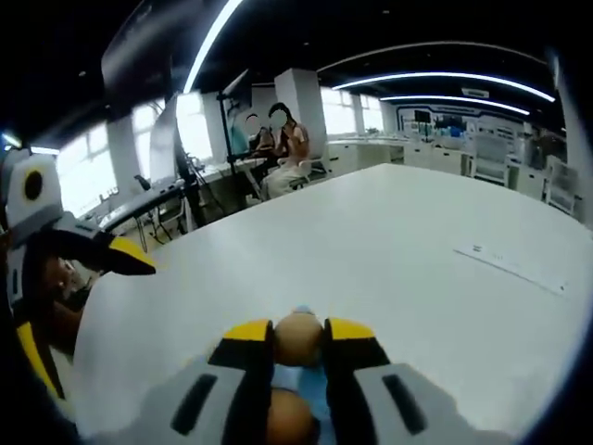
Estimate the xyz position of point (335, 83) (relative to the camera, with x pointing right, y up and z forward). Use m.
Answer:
(1.028, 4.071, 4.259)

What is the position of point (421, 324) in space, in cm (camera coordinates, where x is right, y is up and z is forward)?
(11.4, -8.9, 14.0)

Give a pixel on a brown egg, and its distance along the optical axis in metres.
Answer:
(298, 339), 0.094 metres

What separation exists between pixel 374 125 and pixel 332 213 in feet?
20.93

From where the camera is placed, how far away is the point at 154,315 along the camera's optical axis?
0.19 meters

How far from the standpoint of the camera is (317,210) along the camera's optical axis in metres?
0.42

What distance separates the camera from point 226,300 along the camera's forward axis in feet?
0.69

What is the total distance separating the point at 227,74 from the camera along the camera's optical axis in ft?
9.43

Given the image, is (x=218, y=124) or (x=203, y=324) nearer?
(x=203, y=324)

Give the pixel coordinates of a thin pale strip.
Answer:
(510,264)

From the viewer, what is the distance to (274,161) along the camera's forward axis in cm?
210.3

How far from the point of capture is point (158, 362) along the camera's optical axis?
125 millimetres

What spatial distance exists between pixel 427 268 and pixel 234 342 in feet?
0.76

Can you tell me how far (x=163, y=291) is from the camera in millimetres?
232

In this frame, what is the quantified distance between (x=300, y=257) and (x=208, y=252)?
0.17m

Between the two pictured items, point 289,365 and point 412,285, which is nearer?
point 289,365

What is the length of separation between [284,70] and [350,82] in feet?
6.45

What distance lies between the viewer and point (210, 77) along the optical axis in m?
2.77

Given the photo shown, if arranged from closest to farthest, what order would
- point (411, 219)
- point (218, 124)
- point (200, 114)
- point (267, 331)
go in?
point (267, 331) < point (411, 219) < point (200, 114) < point (218, 124)
